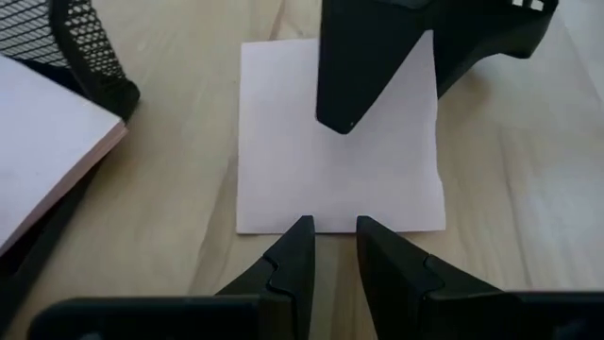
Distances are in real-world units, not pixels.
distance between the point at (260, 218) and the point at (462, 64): 9 centimetres
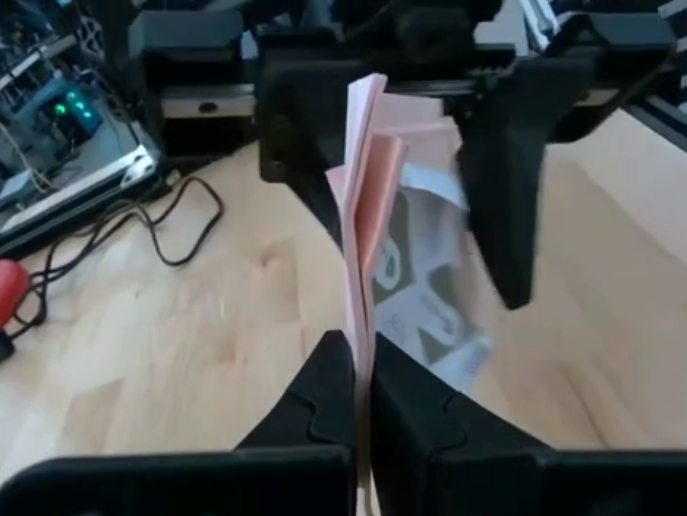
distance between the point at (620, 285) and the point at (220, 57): 20 centimetres
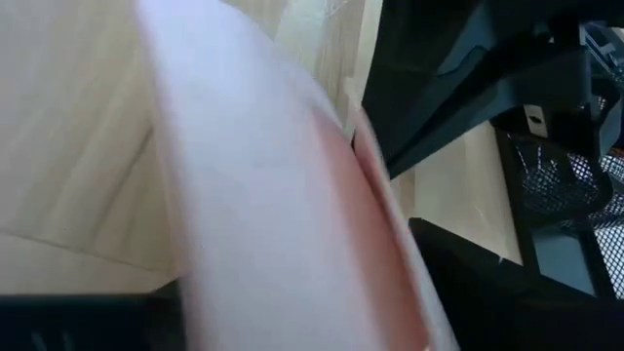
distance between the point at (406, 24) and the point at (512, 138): 16 centimetres
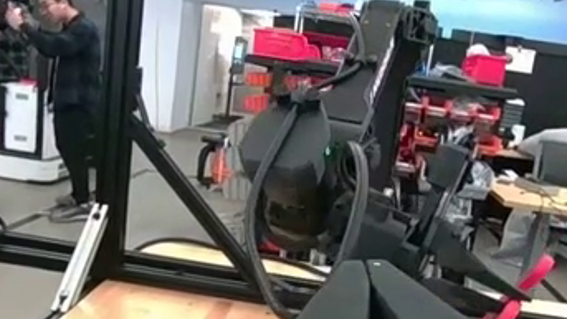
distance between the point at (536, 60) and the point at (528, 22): 97 centimetres
